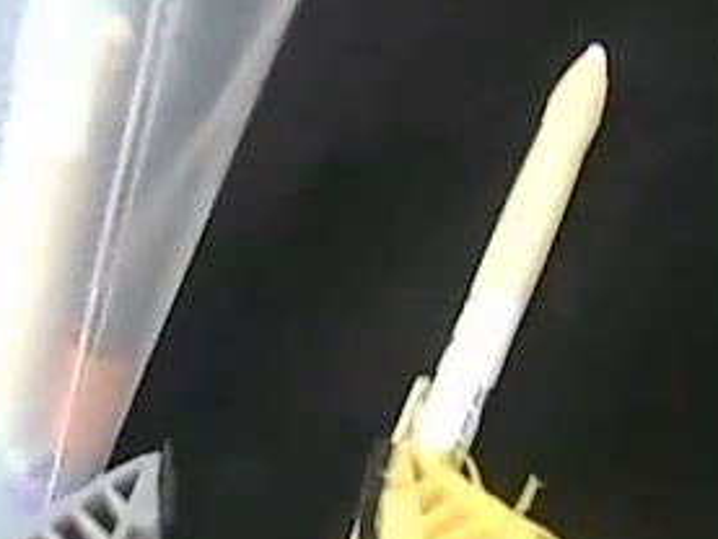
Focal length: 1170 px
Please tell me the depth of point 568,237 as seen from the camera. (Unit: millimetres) 268
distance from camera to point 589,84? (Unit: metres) 0.292
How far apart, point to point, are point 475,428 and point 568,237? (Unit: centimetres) 5.1
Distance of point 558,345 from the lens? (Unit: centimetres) 25.1
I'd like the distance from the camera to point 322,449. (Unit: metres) 0.262
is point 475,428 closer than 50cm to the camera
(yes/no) yes
